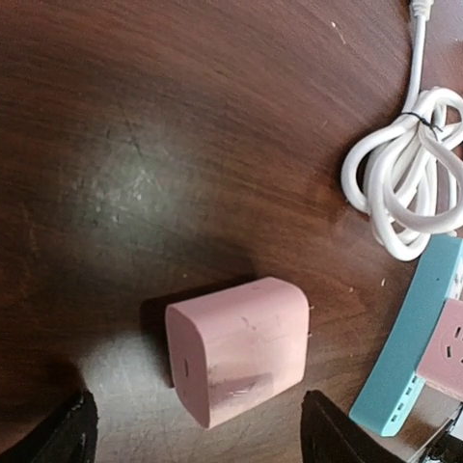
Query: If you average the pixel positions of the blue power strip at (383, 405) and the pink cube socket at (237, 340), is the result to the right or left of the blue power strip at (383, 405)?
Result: Left.
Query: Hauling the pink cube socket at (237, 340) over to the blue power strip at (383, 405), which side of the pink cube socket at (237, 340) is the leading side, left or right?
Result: Right.
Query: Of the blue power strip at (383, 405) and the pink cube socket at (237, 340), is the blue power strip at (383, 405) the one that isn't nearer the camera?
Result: Yes.
